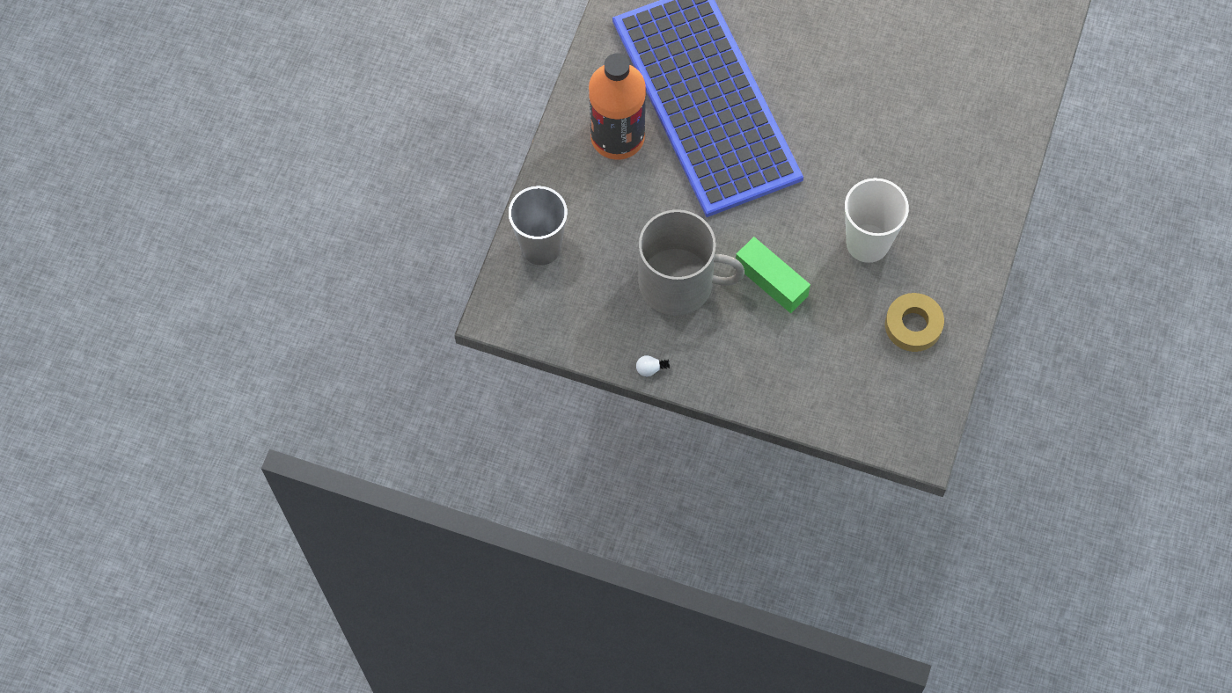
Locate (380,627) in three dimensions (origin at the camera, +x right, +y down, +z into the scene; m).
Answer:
(-0.266, 0.318, 2.380)

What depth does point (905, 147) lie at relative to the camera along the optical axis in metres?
2.61

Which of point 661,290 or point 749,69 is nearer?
point 661,290

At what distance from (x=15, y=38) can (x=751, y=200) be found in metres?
1.42

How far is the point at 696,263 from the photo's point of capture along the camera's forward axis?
8.371 feet

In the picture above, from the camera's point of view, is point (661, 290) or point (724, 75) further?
point (724, 75)

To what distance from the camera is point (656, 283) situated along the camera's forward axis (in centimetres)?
246.1

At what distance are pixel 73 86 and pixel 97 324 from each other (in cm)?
42.0

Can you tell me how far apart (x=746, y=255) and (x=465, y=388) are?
2.478 ft

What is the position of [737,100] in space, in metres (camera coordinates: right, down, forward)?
(0.152, -0.307, 2.622)

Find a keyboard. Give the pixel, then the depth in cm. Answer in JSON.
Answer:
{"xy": [707, 102], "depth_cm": 262.1}

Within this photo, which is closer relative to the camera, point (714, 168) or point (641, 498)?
point (714, 168)

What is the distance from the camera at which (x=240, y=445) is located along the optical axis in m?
3.12

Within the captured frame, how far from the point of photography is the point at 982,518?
3067 mm

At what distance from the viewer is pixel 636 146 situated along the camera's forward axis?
8.524ft

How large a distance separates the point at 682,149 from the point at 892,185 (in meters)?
0.28

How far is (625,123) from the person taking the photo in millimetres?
2526

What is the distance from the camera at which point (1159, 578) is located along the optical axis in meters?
3.03
